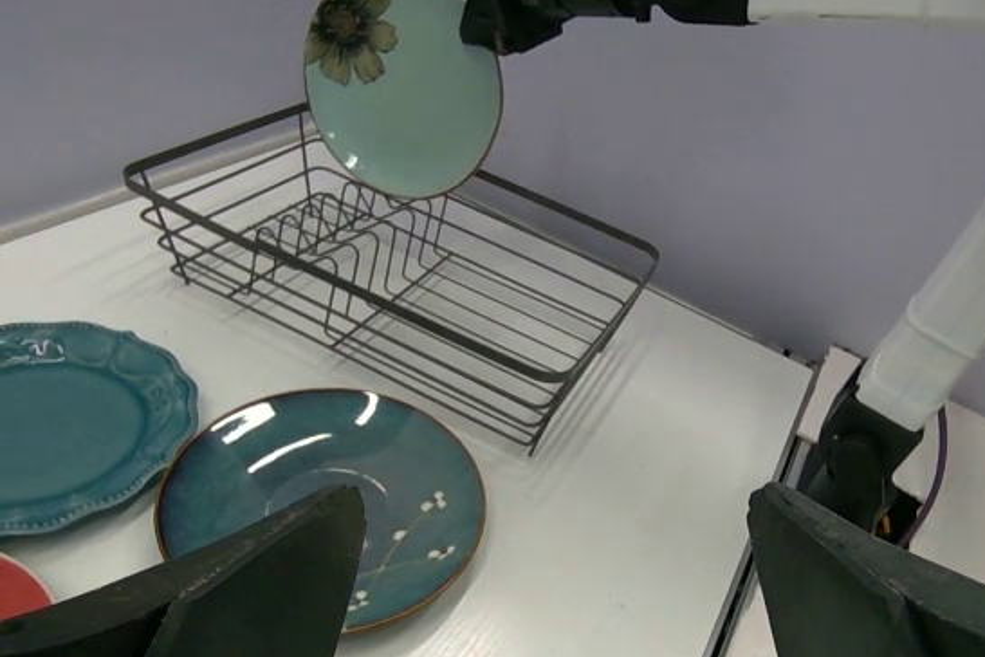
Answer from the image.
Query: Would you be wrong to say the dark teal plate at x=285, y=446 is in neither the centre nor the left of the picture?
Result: Yes.
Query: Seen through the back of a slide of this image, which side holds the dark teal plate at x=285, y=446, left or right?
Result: Right.
